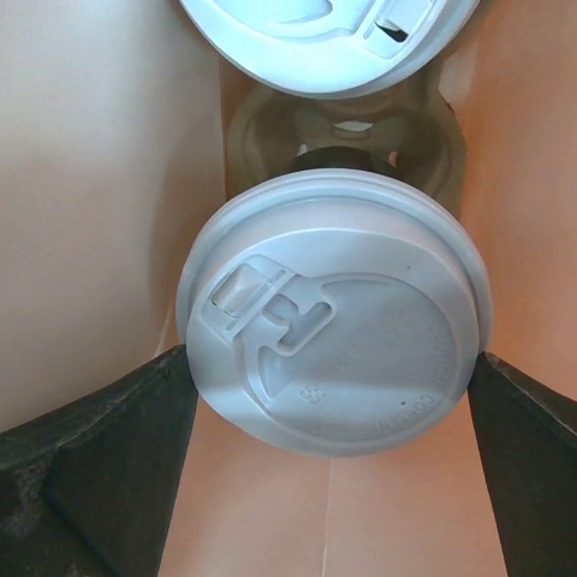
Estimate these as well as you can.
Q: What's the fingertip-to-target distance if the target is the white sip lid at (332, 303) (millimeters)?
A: 25
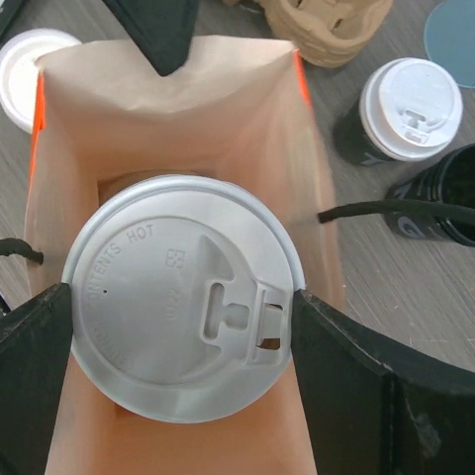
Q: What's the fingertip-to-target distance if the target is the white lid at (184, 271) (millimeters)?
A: 12
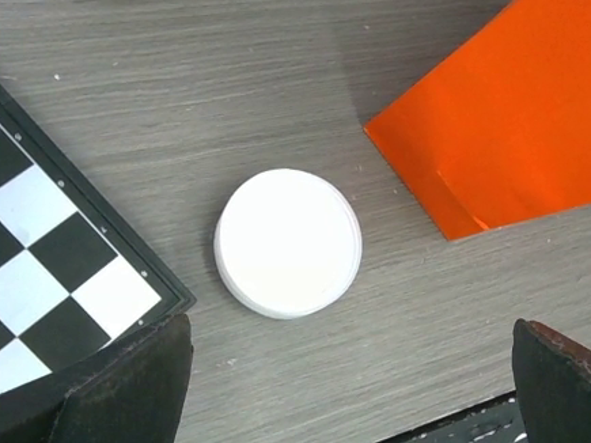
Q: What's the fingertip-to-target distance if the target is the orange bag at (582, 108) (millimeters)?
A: 195
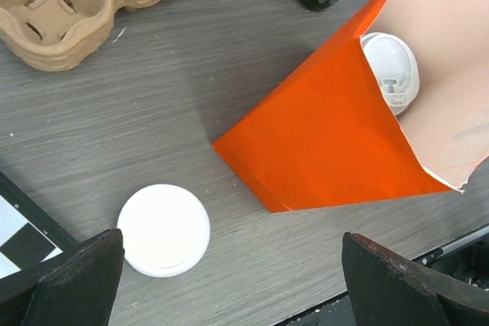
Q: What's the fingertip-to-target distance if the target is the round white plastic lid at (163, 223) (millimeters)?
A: 232
